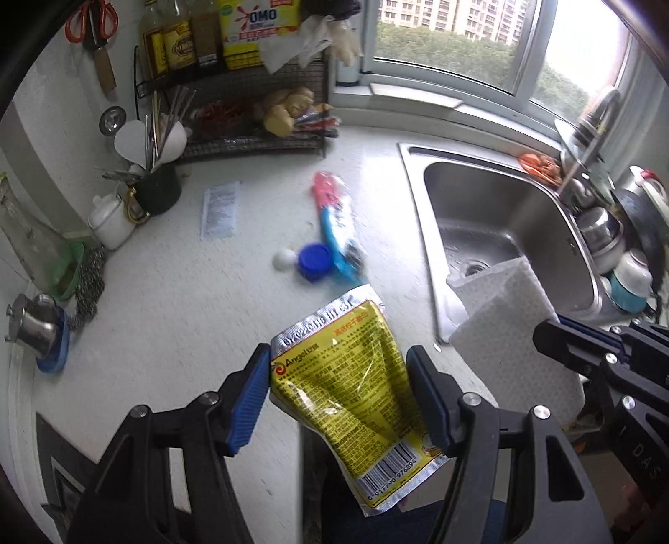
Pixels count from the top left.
Less than 9 inches between the lens and the spot at 318,258? (Y/N)
N
Compared with the spot at 328,325, is the spot at 271,153 farther from the camera? (Y/N)
Y
So how far away from us is the spot at 346,105 in this picture? I need it in inches.
18.0
Does the spot at 277,180 sit beyond the 6.2 inches mark from the camera? (Y/N)
Y
What depth would a depth sensor at the camera report for the spot at 403,167? I need it in inches.
16.7
